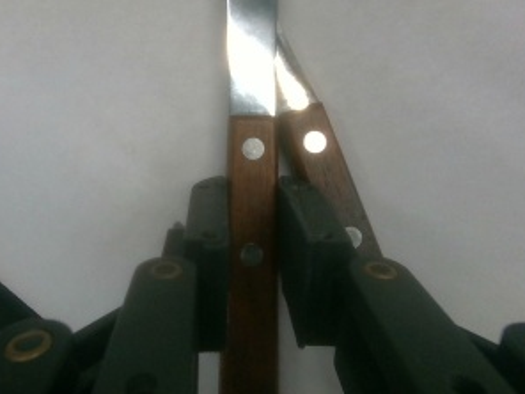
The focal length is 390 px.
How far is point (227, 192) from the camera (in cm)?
8.9
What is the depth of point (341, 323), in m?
0.071
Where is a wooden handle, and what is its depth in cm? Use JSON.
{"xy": [311, 142], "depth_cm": 8.8}
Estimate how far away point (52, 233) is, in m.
0.115
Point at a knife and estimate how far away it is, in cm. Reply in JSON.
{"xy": [250, 352], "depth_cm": 8.5}
